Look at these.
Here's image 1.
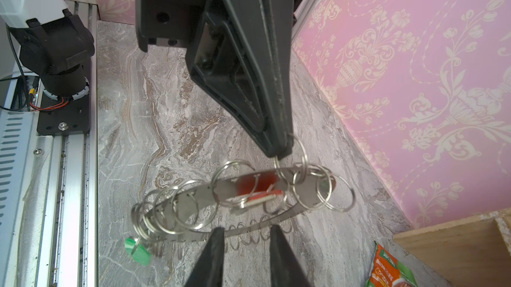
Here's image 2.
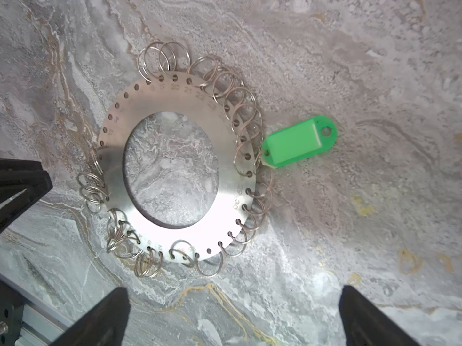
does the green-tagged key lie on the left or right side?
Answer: right
